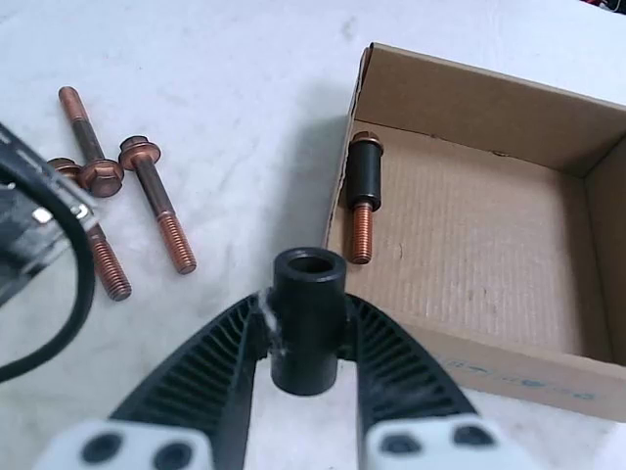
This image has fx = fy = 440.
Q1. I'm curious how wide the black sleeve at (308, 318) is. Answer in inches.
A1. 0.9

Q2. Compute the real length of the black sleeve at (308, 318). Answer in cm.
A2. 4.1

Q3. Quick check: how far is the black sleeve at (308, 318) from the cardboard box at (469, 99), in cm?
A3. 18.1

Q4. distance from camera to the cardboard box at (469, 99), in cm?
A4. 24.2

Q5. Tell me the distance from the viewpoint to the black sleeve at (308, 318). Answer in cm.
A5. 11.3

